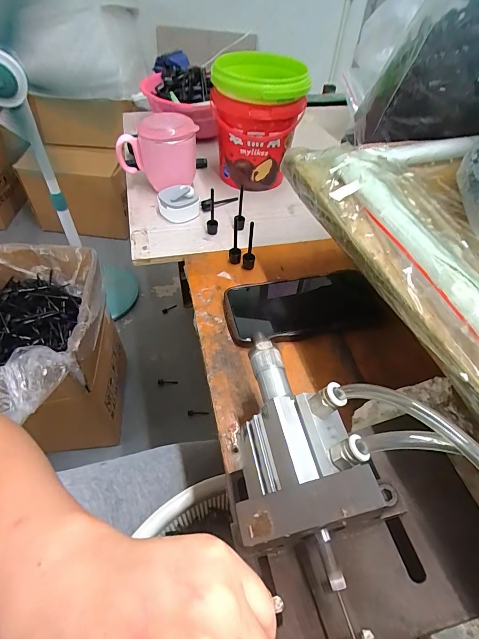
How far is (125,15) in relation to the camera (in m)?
1.026

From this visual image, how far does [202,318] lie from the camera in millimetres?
371

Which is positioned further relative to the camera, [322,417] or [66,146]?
[66,146]

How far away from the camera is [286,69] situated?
0.493 m

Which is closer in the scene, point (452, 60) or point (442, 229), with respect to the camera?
point (442, 229)

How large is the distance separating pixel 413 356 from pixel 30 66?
1.753 metres

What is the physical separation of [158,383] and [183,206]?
756mm

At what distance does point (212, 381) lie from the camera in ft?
1.054

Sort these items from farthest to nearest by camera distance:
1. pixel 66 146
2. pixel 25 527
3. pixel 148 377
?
pixel 66 146 → pixel 148 377 → pixel 25 527

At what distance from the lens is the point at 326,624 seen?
7.56 inches

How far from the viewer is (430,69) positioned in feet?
1.135

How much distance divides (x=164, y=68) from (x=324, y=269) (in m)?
0.597

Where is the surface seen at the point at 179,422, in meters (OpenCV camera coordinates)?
(-0.183, 0.314, 1.046)

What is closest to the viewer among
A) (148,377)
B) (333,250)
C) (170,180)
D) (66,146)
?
(333,250)

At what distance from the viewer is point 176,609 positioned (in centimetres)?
12.1

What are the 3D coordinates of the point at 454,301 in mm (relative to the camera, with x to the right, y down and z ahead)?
(121, -10, 194)

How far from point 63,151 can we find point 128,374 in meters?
1.079

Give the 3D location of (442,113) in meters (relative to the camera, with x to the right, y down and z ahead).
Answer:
(0.219, -0.222, 0.370)

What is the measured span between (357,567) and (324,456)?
0.245 ft

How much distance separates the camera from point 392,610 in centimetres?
18.8

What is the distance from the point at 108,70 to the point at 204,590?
1683 millimetres

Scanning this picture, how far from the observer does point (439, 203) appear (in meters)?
0.281

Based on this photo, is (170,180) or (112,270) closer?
(170,180)
